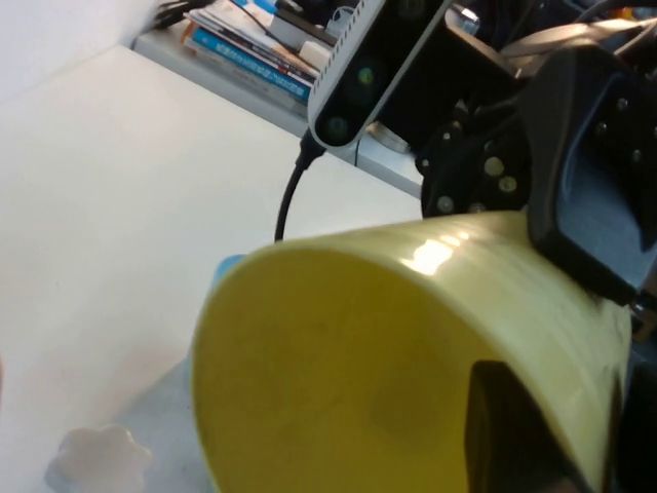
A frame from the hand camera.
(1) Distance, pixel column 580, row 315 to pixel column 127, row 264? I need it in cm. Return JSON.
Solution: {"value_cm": 47.1}
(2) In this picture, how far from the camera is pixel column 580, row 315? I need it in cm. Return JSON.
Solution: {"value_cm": 11.1}
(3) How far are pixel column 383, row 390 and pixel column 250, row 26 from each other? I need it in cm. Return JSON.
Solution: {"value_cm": 90.2}
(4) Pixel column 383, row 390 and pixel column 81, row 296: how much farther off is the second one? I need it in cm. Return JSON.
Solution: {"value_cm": 31.6}
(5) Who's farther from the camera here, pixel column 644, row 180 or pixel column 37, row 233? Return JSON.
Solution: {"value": "pixel column 37, row 233"}
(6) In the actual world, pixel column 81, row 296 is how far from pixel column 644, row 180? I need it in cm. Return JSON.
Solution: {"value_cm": 42.2}
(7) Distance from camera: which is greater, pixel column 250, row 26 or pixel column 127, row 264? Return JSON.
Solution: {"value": "pixel column 250, row 26"}
